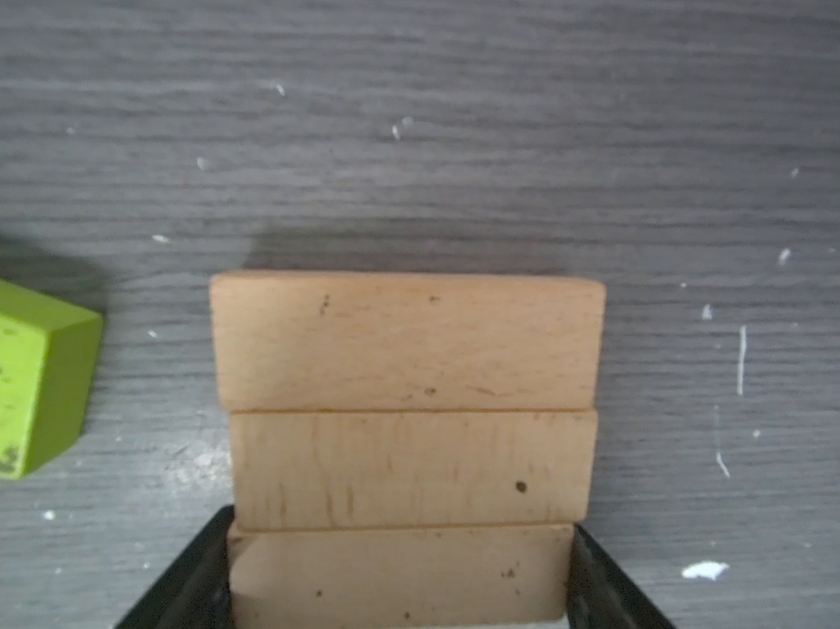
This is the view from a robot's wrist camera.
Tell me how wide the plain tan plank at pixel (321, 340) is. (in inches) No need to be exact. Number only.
1
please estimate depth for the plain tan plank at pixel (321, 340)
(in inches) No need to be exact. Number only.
3
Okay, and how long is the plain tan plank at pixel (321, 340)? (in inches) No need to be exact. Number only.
3
